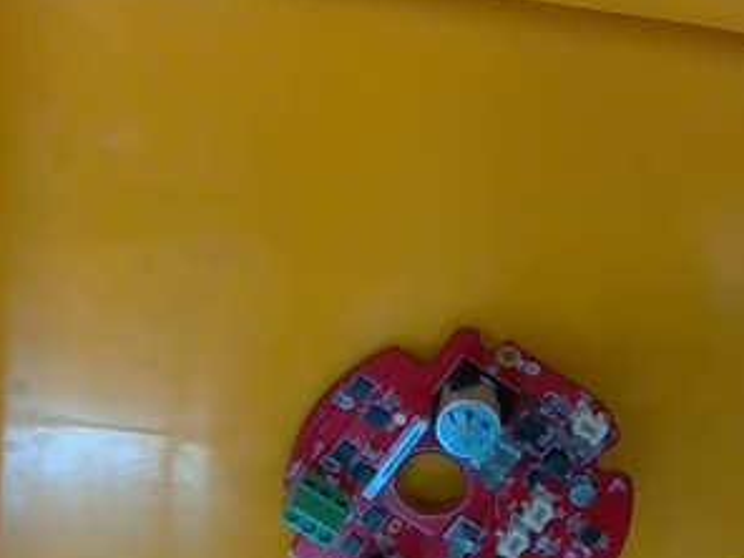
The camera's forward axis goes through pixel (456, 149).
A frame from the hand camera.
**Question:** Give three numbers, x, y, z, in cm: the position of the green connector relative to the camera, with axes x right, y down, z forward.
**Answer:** (-3.8, 9.4, 25.8)

